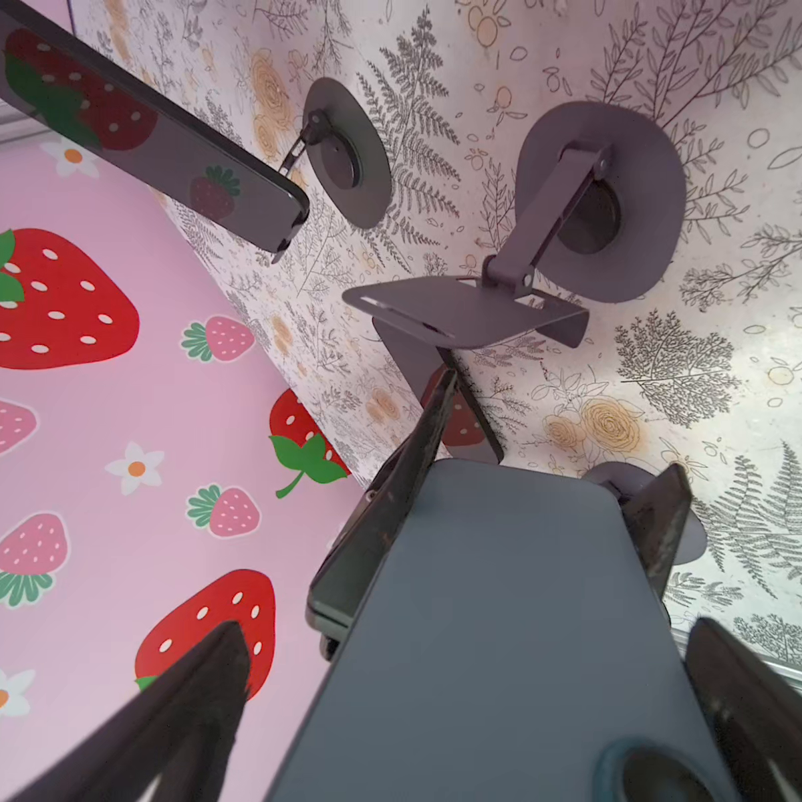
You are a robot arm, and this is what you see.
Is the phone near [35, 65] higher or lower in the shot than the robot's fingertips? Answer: higher
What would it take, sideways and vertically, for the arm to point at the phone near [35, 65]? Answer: left 0.195 meters and up 0.121 meters
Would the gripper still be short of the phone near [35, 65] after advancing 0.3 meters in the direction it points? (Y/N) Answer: N
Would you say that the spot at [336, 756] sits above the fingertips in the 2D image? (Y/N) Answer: N
